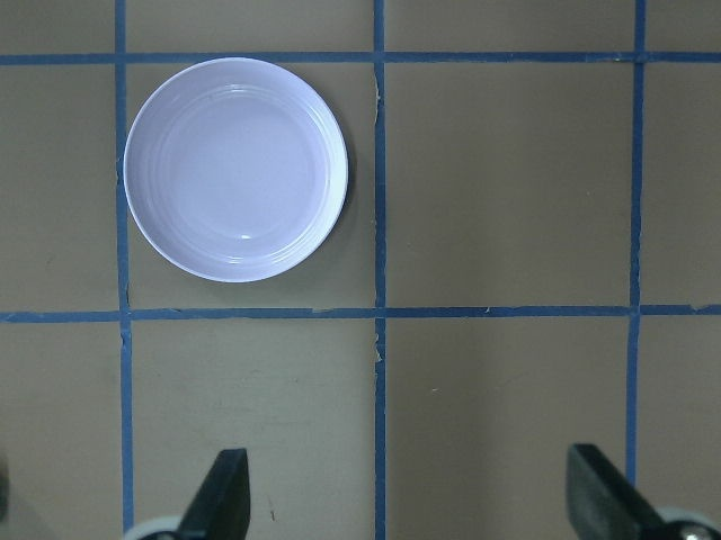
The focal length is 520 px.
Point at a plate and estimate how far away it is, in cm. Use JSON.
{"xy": [237, 163], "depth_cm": 49.3}
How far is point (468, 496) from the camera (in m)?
0.51
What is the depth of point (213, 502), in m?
0.12
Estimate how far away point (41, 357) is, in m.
0.50
